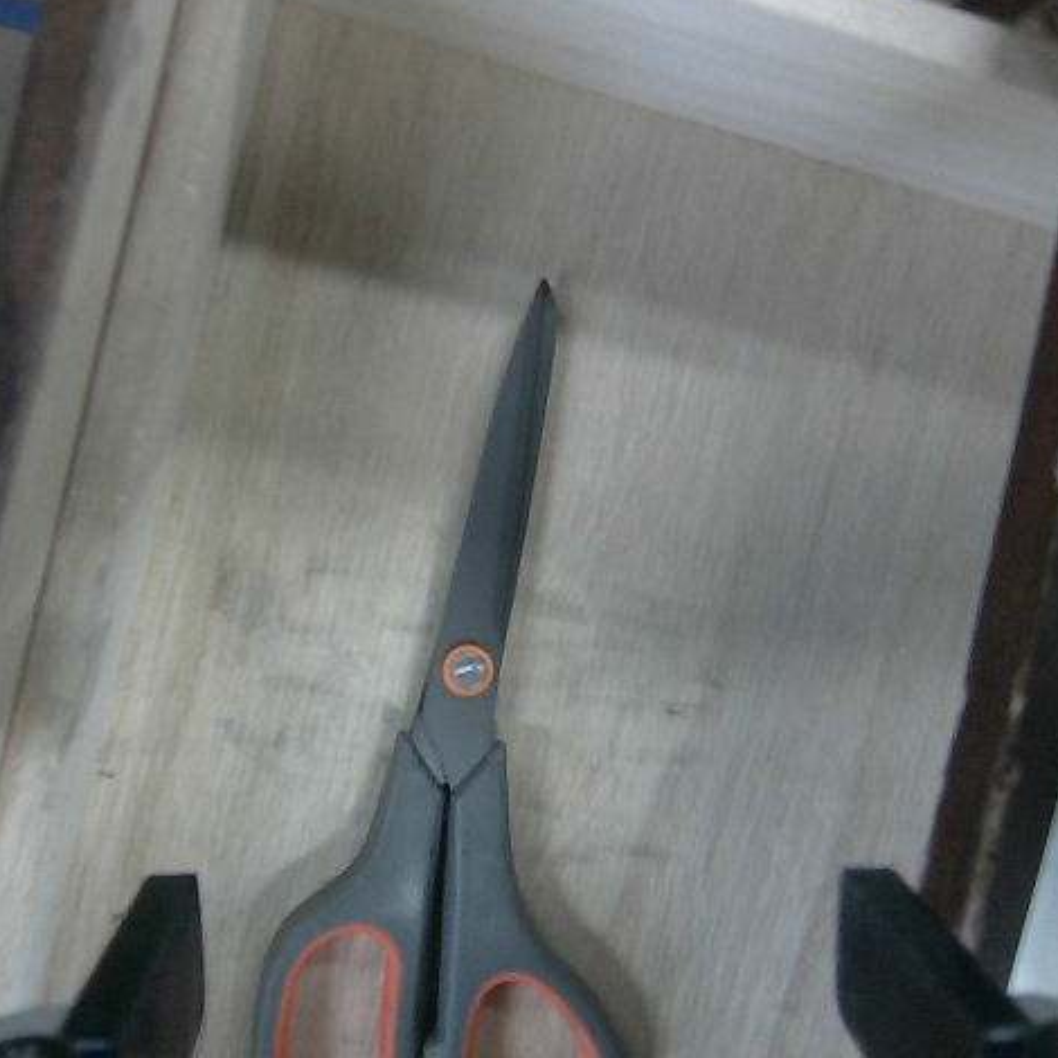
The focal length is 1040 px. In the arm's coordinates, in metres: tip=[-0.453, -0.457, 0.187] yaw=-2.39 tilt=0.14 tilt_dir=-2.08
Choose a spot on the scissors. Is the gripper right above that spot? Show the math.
Scissors: at (428, 890)
Going straight down, the gripper lands at: (458, 790)
Gap right in the picture ≈ -0.006 m
Gap up in the picture ≈ -0.021 m
Picture right, in the arm's axes = (cos(yaw), sin(yaw)) = (cos(-2.39), sin(-2.39)) = (-0.731, -0.683)
Picture up, in the arm's axes = (-sin(yaw), cos(yaw)) = (0.683, -0.731)
Move = gap right * picture right + gap up * picture up = -0.006 * (-0.731, -0.683) + (-0.021) * (0.683, -0.731) = (-0.010, 0.019) m
Target = tip + move = (-0.453, -0.457) + (-0.010, 0.019) = (-0.463, -0.438) m
Length of the move = sqrt((-0.010)^2 + 0.019^2) = 0.021 m
Lined up (within 0.02 m)? 0.021 >= 0.02, so no
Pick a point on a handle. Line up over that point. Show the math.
Handle: at (383, 899)
Going straight down, the gripper lands at: (458, 790)
Gap right in the picture ≈ -0.015 m
Gap up in the picture ≈ -0.022 m
Picture right, in the arm's axes = (cos(yaw), sin(yaw)) = (cos(-2.39), sin(-2.39)) = (-0.731, -0.683)
Picture up, in the arm's axes = (-sin(yaw), cos(yaw)) = (0.683, -0.731)
Move = gap right * picture right + gap up * picture up = -0.015 * (-0.731, -0.683) + (-0.022) * (0.683, -0.731) = (-0.004, 0.026) m
Target = tip + move = (-0.453, -0.457) + (-0.004, 0.026) = (-0.457, -0.431) m
Length of the move = sqrt((-0.004)^2 + 0.026^2) = 0.026 m
Already lined up (within 0.02 m)? 0.026 >= 0.02, so no
